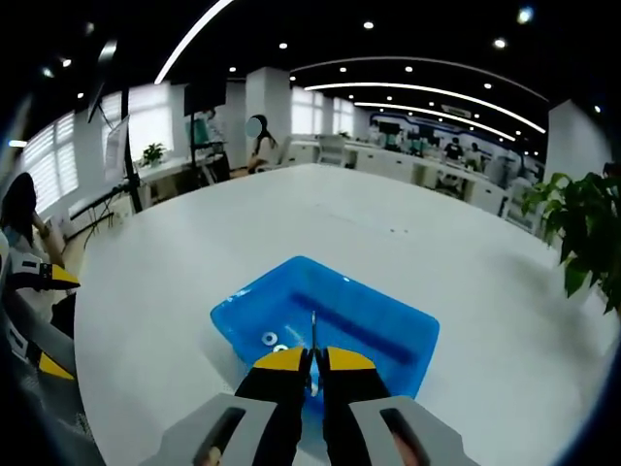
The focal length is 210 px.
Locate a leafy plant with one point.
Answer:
[582,223]

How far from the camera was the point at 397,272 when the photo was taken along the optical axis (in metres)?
0.292

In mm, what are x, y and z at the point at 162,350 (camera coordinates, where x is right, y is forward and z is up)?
(-161, 156, -110)

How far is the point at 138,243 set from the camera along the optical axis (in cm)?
33.6

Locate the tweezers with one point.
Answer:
(313, 335)

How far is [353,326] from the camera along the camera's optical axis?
0.201 metres

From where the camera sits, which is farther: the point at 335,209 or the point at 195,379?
the point at 335,209

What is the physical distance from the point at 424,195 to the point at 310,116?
537.1 centimetres

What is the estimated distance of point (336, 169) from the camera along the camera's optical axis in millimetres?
985

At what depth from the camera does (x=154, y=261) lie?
28.7 cm

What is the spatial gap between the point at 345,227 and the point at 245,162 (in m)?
4.860

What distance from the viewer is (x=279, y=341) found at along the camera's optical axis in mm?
188

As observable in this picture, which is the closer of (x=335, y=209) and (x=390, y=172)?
(x=335, y=209)

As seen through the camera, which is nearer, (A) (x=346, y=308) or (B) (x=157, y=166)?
(A) (x=346, y=308)

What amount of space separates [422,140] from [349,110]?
7.580 ft

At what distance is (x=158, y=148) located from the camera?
204.8 centimetres

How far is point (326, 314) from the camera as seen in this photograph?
21.7 cm

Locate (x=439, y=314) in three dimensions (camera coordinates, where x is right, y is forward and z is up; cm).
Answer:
(16.1, 21.7, -8.3)

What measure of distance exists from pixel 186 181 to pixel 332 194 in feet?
7.302
